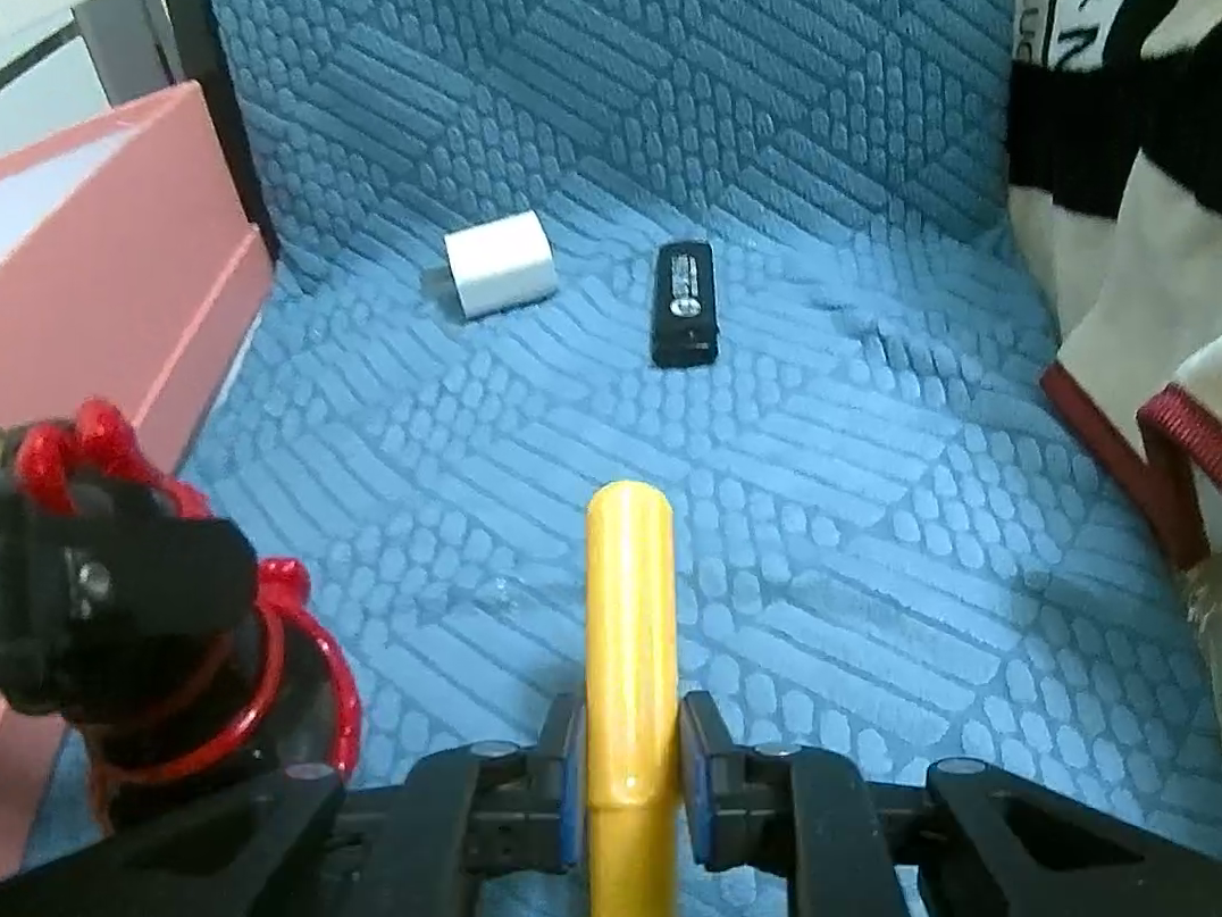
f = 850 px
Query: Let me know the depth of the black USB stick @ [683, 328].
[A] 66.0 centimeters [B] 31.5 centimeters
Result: B
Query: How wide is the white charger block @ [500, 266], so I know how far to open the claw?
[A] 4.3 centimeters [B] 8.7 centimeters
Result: A
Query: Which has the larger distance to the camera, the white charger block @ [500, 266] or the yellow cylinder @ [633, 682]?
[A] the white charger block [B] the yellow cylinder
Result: A
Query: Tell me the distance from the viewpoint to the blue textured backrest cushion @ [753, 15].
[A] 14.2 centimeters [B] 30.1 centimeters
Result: B
